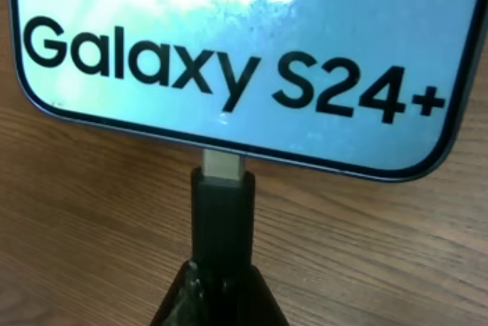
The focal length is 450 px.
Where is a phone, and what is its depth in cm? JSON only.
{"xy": [251, 10], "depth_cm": 7.1}
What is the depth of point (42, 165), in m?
0.45
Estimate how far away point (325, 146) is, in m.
0.07
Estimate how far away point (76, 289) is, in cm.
39.2
